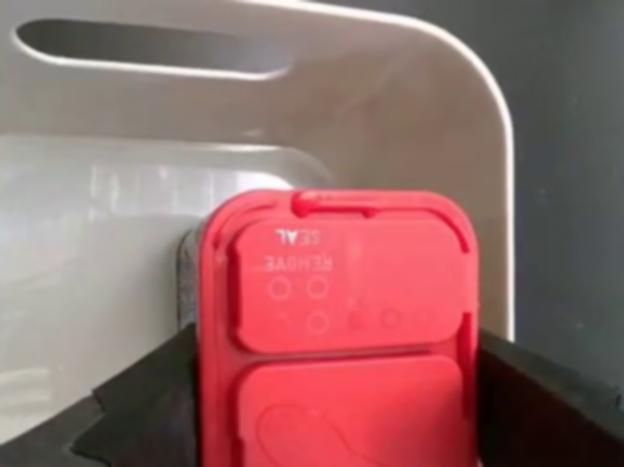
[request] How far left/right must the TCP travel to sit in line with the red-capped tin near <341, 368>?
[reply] left 0.003 m
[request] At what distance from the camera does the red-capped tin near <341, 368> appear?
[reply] around 0.089 m
